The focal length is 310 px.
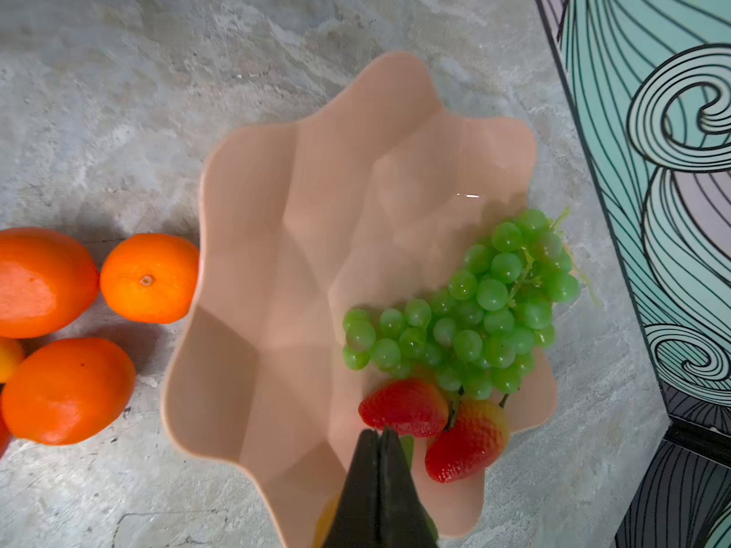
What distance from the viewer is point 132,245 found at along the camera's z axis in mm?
146

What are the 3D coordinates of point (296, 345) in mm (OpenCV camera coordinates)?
(-41, 41, 189)

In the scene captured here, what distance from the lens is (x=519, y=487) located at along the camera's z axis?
312 mm

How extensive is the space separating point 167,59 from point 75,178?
73mm

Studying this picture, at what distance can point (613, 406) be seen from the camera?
38.3cm

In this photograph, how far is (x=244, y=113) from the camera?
18.3 centimetres

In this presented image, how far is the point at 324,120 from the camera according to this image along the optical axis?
0.498 ft

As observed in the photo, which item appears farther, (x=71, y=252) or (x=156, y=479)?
(x=156, y=479)

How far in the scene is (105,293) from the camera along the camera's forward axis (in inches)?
5.63

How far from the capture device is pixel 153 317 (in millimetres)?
147

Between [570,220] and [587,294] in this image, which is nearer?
[570,220]

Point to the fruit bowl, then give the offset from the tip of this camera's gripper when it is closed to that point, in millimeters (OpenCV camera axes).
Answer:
(287,227), offset (-45, -73, 78)

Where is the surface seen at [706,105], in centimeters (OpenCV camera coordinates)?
(31.9, -14.8, 27.3)

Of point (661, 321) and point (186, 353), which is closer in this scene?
point (186, 353)

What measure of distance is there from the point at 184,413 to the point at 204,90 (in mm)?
156

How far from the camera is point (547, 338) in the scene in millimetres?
196

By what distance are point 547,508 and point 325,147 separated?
0.413 metres

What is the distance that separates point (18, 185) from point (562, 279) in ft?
0.944
